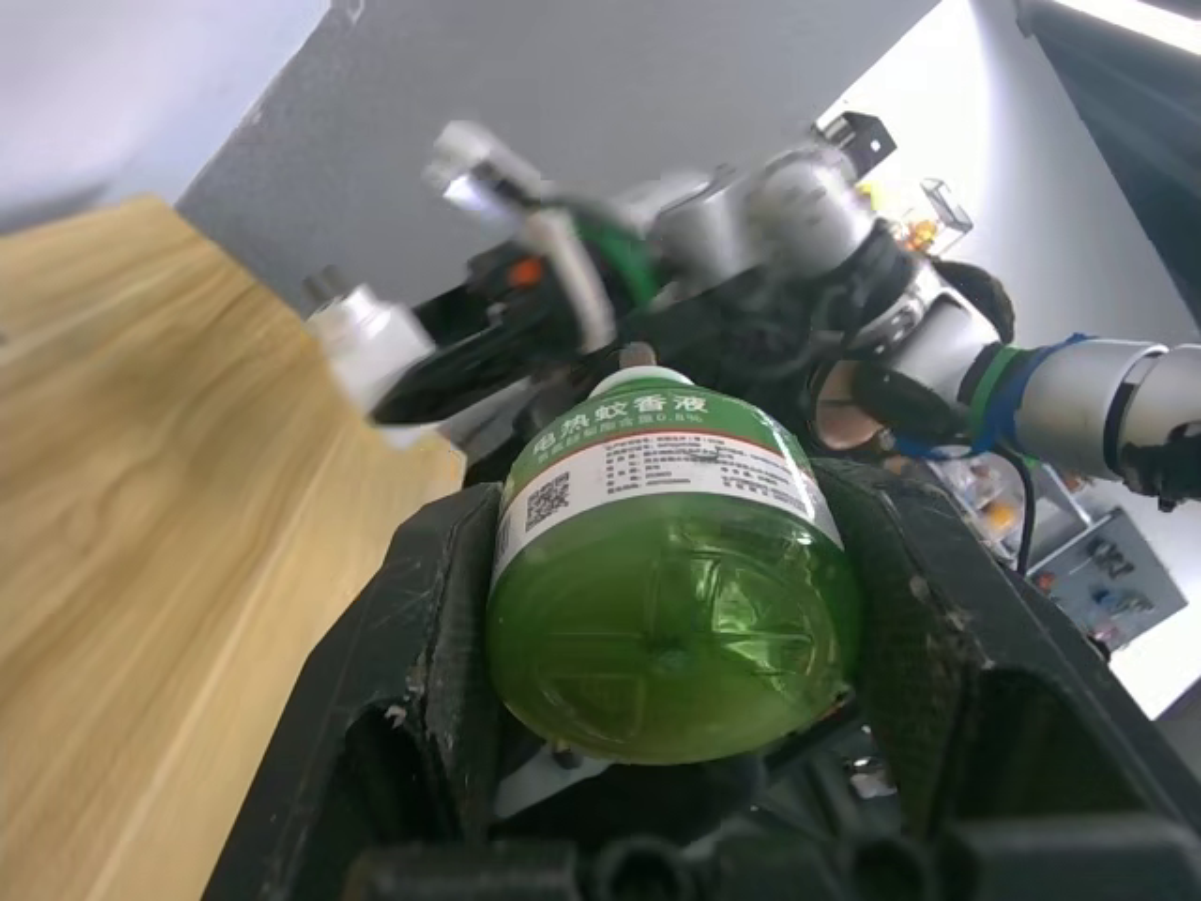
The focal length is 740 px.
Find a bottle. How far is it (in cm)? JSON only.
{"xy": [667, 573], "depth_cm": 7.1}
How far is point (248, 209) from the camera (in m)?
0.69
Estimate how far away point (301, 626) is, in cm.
34.0
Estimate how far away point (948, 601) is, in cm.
6.3
